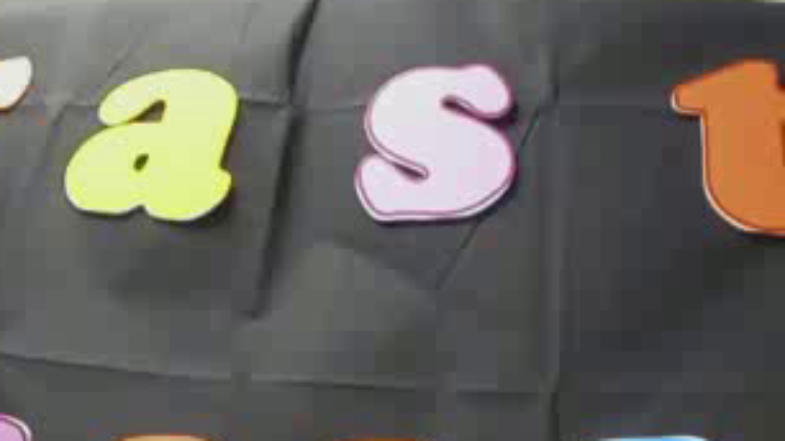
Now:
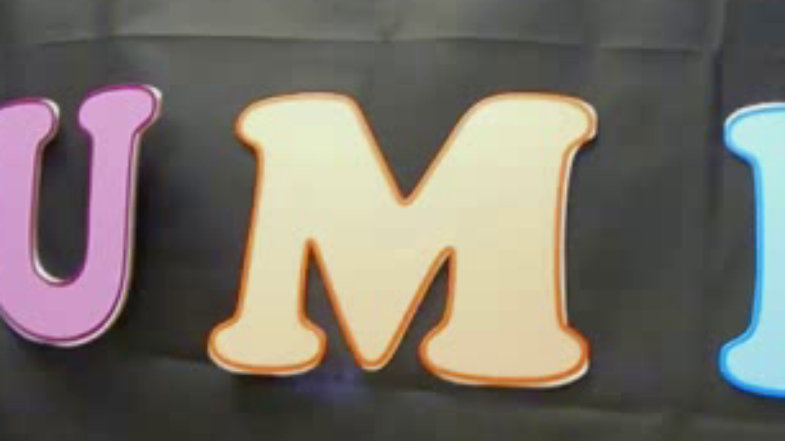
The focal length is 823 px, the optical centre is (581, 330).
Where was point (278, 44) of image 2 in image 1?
[137, 377]
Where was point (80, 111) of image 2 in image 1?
out of view
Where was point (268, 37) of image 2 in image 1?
[127, 368]
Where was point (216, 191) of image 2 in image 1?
out of view
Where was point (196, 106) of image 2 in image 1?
[63, 440]
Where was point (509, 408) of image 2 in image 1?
out of view
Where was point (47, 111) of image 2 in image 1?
out of view
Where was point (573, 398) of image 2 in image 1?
out of view
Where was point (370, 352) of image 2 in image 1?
out of view
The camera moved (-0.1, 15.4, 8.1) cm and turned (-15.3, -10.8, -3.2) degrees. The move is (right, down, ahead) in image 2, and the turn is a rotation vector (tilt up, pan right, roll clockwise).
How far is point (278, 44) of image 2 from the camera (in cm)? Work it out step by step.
In image 1: (137, 377)
Lens distortion: too large to triangulate
Estimated depth: about 80.6 cm
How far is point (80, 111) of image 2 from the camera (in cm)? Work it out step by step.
In image 1: out of view, so can't triangulate
Estimated depth: about 80.0 cm
